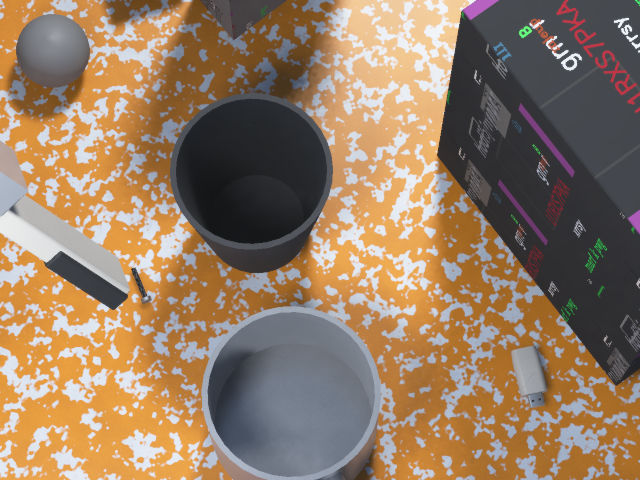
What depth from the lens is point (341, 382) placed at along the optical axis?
116.8 centimetres

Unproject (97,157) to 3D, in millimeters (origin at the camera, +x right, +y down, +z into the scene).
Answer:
(-121, -45, 1204)

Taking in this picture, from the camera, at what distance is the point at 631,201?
963 mm

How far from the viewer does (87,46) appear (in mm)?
1194

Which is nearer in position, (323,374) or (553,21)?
(553,21)

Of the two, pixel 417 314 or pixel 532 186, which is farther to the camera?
pixel 417 314

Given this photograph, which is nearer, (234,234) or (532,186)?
(532,186)

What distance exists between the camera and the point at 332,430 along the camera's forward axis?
1.162m

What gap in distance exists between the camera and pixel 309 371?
1.170m

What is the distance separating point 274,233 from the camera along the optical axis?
118.9 centimetres

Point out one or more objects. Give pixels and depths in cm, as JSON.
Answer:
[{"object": "cup", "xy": [252, 179], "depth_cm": 119.7}]

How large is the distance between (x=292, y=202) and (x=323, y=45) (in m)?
0.093

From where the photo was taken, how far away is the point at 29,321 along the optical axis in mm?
1181

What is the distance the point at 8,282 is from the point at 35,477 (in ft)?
0.351

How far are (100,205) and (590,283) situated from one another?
279 millimetres

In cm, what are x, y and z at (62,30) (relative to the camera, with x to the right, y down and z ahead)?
(-13.8, -11.2, 118.3)

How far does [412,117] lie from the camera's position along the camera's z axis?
1.209m

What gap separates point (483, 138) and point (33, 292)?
26.4 centimetres
